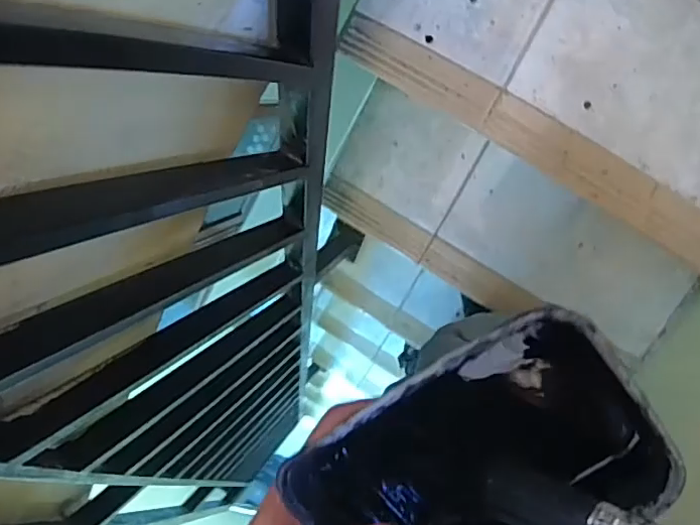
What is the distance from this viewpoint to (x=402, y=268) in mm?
1331

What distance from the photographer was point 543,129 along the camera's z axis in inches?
25.35

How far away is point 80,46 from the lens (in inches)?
9.24

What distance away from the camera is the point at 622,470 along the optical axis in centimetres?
26.3

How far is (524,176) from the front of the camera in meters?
0.928

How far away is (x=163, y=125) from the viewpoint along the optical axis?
43.2cm
